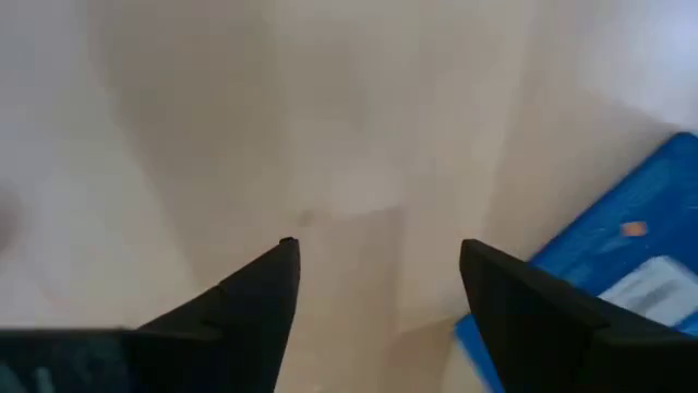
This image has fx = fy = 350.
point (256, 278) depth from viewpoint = 78 mm.
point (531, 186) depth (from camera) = 179 mm.
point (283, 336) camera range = 92 mm.
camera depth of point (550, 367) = 67 mm.
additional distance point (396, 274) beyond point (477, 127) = 37 mm.
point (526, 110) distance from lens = 151 mm.
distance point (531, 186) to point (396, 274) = 82 mm.
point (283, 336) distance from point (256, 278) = 23 mm.
